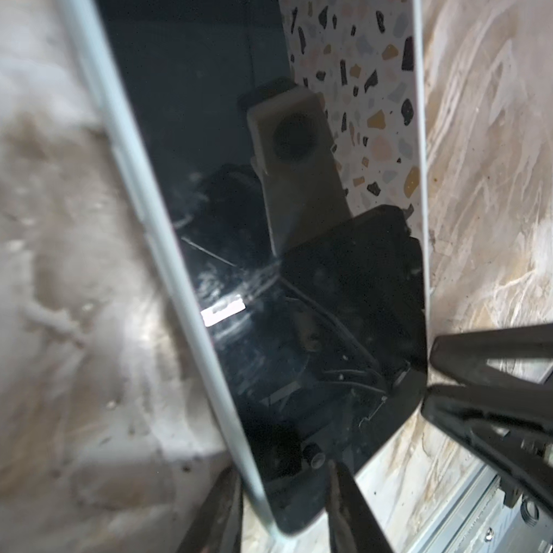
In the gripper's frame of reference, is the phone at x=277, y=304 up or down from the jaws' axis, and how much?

1.7 in up.

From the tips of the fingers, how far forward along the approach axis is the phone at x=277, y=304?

Approx. 0.5 in.

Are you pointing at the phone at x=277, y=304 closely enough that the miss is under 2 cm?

no

